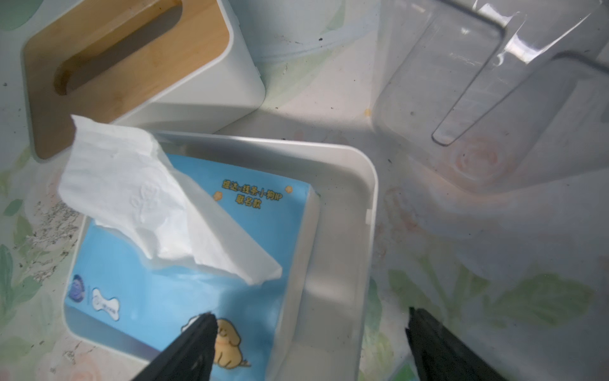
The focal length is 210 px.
the tissue pack located at (149, 302) forward separation from the jaw tips along the gripper's pointing direction ... 17 mm
the tissue pack located at (149, 302) horizontal side vs hand ... left
